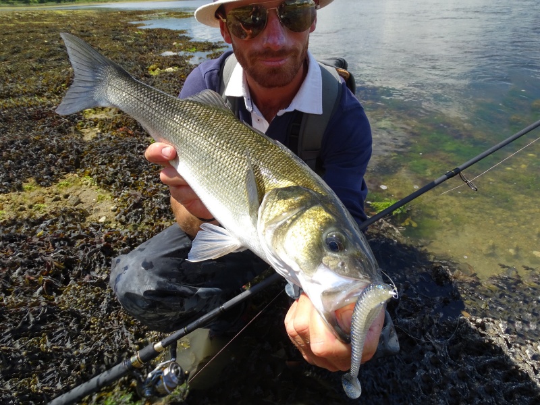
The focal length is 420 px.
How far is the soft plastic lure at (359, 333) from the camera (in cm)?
31.1
